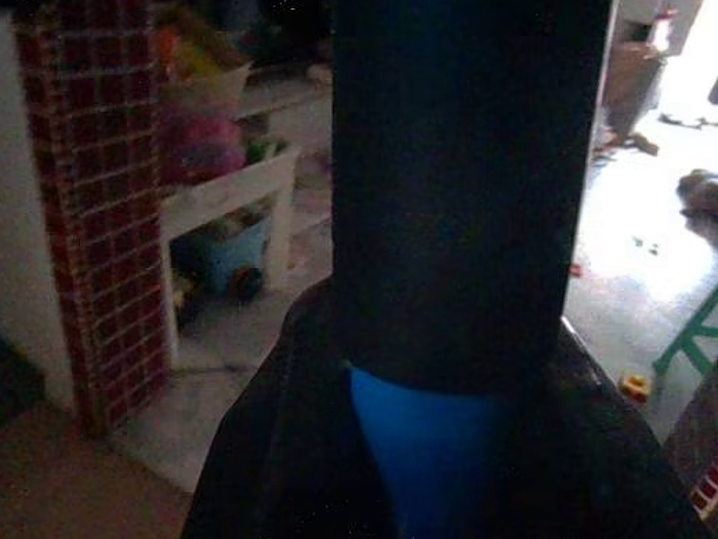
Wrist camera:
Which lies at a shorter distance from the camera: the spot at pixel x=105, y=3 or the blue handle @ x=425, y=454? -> blue handle @ x=425, y=454
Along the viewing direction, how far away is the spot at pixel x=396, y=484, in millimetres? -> 63
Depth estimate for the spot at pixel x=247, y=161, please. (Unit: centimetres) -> 119.0
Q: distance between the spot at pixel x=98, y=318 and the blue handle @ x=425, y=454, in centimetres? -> 92.9
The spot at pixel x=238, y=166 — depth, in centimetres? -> 111.3
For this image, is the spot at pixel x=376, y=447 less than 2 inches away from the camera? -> no
